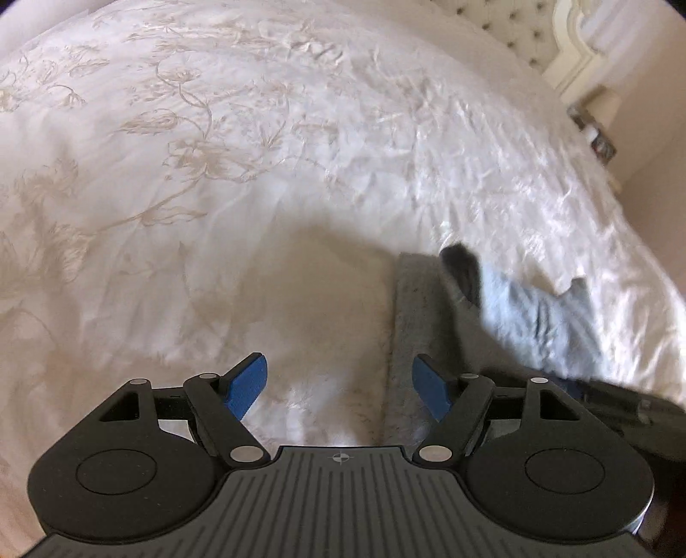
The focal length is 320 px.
Prompt: Tell me the distance from the viewpoint to the surface at (147,432). (Unit: inches) Answer in JSON.
Response: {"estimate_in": 2.4}

Prompt: between the surface at (569,187) and the surface at (283,303) which is further from camera
Answer in JSON.
Response: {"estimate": "surface at (569,187)"}

Prompt: Tell me how far into the scene the surface at (364,468) sits, measured from the camera. (Unit: inches) Answer in JSON.
Response: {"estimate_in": 2.3}

Prompt: From the camera's point of view, which is nearer: the surface at (284,289) or the surface at (149,298)? Answer in JSON.
Response: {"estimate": "surface at (149,298)"}

Prompt: What's the z-distance of the surface at (184,194) from the camera in inches? Answer in JSON.
Response: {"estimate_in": 8.1}

Prompt: What's the spatial distance between the surface at (284,289) and the surface at (184,194) in inches? Answer in JSON.
Response: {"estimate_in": 4.2}

